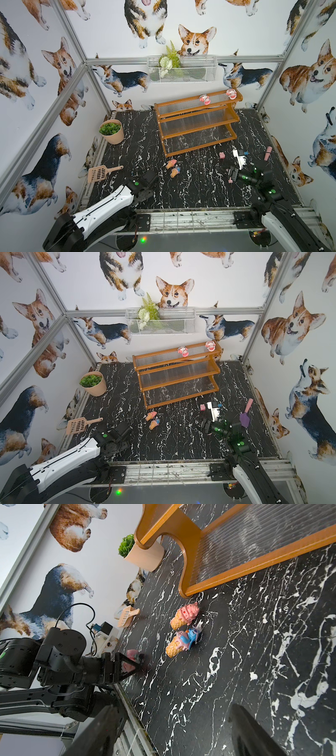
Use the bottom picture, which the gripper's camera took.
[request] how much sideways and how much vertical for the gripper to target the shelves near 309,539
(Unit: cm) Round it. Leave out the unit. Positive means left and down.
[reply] [-17, -7]
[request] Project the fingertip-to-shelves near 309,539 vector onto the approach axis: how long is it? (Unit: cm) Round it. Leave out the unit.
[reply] 17
